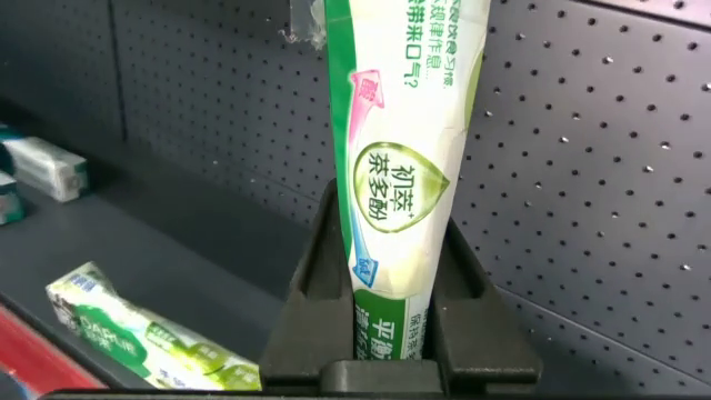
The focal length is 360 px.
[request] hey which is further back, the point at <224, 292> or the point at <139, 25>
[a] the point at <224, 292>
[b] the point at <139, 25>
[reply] [b] the point at <139, 25>
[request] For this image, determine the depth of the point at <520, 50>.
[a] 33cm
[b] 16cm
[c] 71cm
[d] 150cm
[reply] [a] 33cm
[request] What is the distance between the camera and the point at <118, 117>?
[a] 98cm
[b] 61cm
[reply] [b] 61cm
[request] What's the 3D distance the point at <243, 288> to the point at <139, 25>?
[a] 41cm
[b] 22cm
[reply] [a] 41cm
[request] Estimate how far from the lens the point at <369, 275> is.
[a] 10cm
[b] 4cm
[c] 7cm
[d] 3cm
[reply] [c] 7cm
